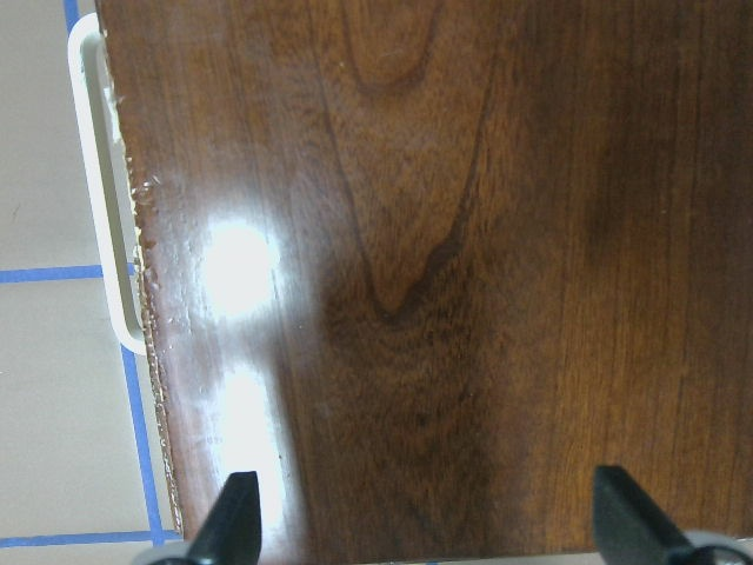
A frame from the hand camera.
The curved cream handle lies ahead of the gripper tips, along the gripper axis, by 11cm.
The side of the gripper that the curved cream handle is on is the left.
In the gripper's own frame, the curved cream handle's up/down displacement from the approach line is 16cm up.
